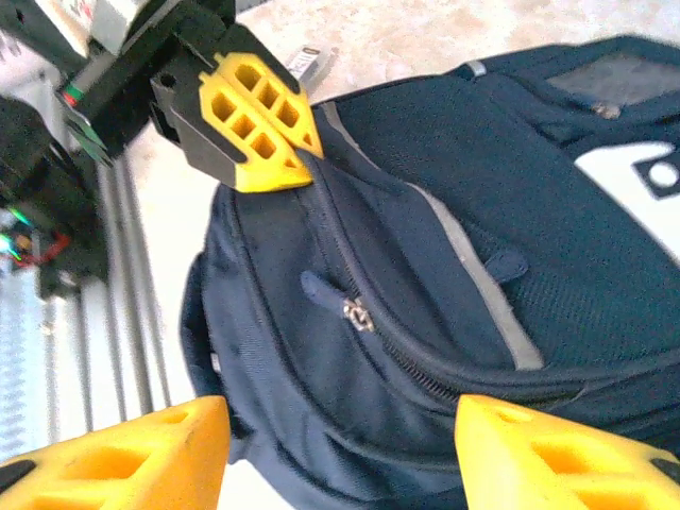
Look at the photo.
What's the depth of point <223, 451> in this frame?

9.0 cm.

What's the as-the-crow-flies distance from point <375, 456> to point <327, 75>?

45.3 cm.

Depth to point <71, 452>, please.

6.6 cm.

Need depth of point <327, 75> from the camera.

49.6 cm.

Guess how far point <462, 57> is from the lens.

46.8 cm.

What's the z-distance of point <375, 456> from the camera?

14.9 cm.

Tell me the distance from the viewpoint to point <288, 103>.

19.5 cm.

Is point <547, 64> out past 60 cm from the camera?

No.

